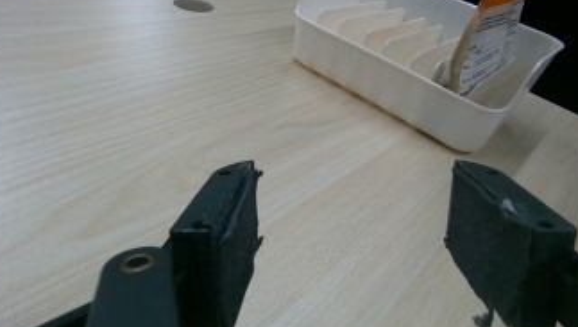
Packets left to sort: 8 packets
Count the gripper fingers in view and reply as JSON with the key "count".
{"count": 2}
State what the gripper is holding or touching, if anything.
The gripper isn't holding anything.
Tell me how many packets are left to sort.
There are 8 packets left to sort.
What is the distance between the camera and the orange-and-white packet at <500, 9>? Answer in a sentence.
The orange-and-white packet at <500, 9> has a depth from the camera of 29.8 cm.
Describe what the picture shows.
Two dark gripper fingers are open above a pale wood-grain table, with a white slotted tray holding an orange-and-white packet behind them.
